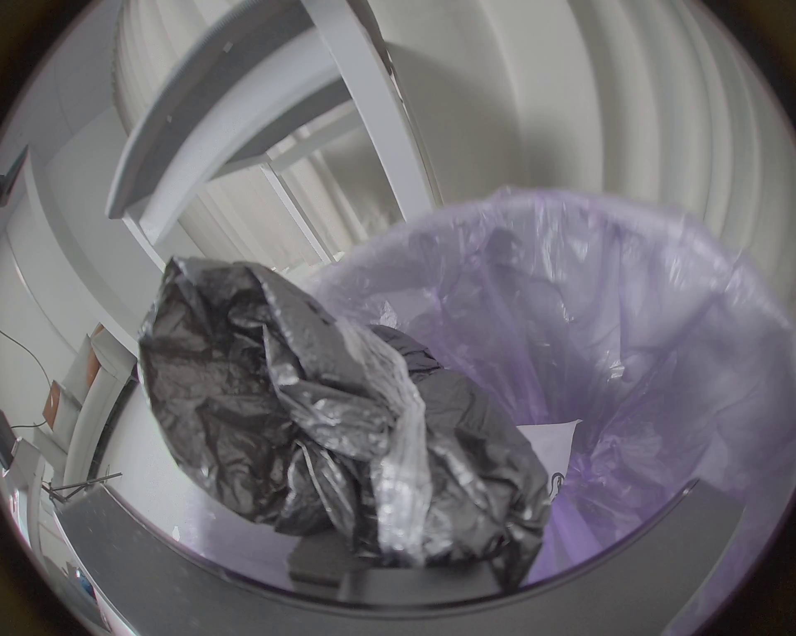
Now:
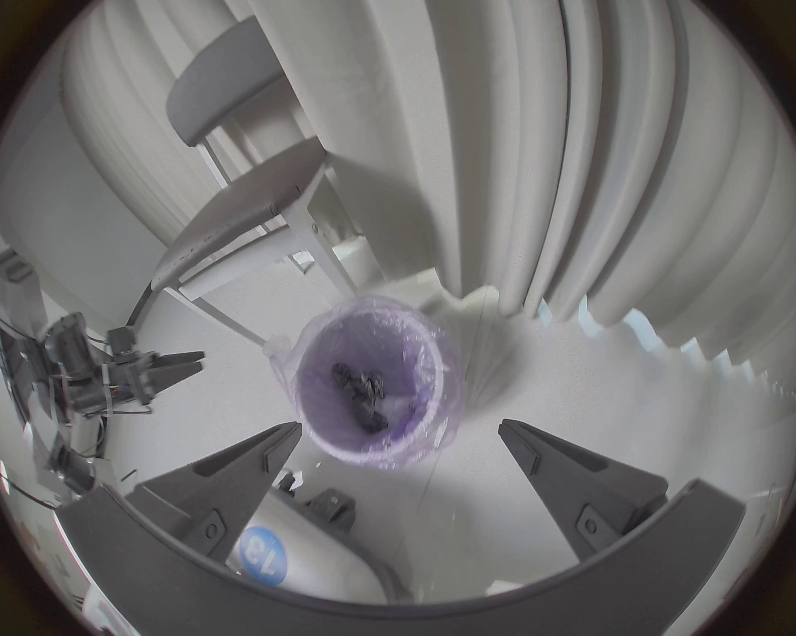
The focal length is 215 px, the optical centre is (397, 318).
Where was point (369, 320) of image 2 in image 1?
[488, 241]
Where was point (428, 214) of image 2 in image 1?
[539, 139]
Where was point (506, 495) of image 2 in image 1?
out of view
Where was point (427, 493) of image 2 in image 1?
out of view
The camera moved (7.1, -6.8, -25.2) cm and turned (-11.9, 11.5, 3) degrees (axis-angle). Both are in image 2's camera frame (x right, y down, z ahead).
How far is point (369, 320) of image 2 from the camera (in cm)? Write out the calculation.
Match in image 1: (488, 241)
Lens distortion: small
Corrected for the turn = (488, 241) rotated by (11.9, -11.5, -3) degrees = (442, 189)
Parallax in y = 189 − 320 = -131 px
Pixels from centre = 189 − 318 = -129 px
Depth = (focal length × move down − pixels from centre × move ahead) ÷ parallax = (215 × (-6.8) − (-129) × (-25.2)) ÷ (-131) = (-1462 − 3250.8) ÷ (-131) = -4712.8 ÷ (-131) = 36.0 cm
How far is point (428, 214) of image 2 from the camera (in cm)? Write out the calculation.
Match in image 1: (539, 139)
Lens distortion: too large to triangulate
Depth ≈ 43.3 cm
